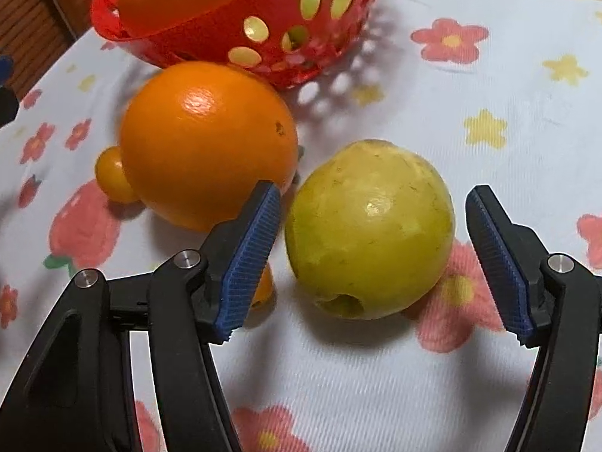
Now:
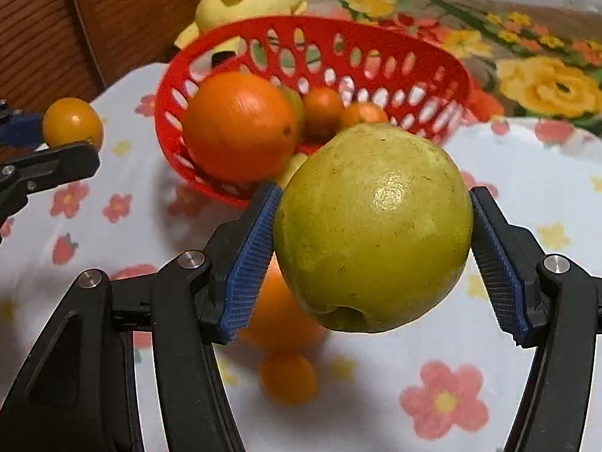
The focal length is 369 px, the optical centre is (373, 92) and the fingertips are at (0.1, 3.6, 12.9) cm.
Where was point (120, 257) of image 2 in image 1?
[78, 178]
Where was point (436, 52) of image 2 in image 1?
out of view
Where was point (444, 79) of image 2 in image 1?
out of view
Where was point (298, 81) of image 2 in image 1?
out of view
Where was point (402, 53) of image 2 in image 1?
out of view
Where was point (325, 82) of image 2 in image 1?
out of view
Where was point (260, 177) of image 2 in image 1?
[198, 20]
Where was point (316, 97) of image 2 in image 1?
out of view
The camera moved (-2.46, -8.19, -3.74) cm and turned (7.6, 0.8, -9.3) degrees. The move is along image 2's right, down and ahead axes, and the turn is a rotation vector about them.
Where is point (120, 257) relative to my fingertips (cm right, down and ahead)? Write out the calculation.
Same point in image 1: (78, 178)
Lens distortion: too large to triangulate
Depth by eye ≈ 23.0 cm
Right of the camera ≈ -21.0 cm
Down from the camera ≈ 13.7 cm
Offset = (right, down, depth) - fingertips = (-21.0, 13.7, 23.0) - (0.1, 3.6, 12.9) = (-21.1, 10.1, 10.1) cm
Would the fingertips close on that exact spot? no
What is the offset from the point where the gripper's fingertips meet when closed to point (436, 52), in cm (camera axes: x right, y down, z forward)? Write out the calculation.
Same point in image 1: out of view, so can't triangulate
Depth by eye ≈ 31.2 cm
Right of the camera ≈ 5.5 cm
Down from the camera ≈ -3.4 cm
Offset = (right, down, depth) - fingertips = (5.5, -3.4, 31.2) - (0.1, 3.6, 12.9) = (5.4, -7.0, 18.3) cm
Would the fingertips close on that exact spot? no
